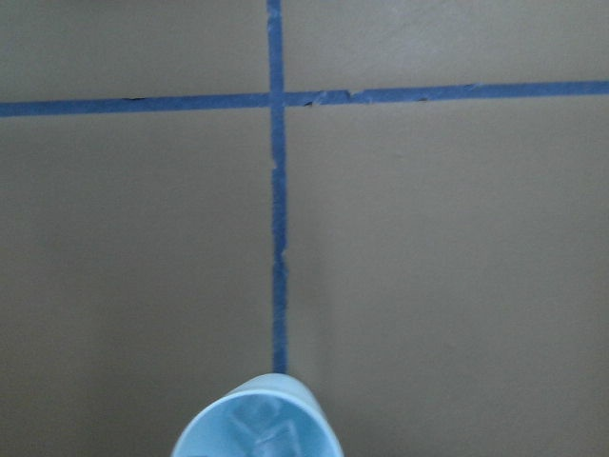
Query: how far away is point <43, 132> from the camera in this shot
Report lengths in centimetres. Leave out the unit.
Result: 29.5
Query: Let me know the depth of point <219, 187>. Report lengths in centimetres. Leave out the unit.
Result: 29.1
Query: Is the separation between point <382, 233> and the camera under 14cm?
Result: no
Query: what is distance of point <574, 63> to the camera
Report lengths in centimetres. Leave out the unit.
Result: 29.7
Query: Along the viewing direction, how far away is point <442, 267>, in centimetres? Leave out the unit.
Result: 28.4
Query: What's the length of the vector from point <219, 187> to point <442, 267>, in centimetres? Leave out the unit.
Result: 15.4
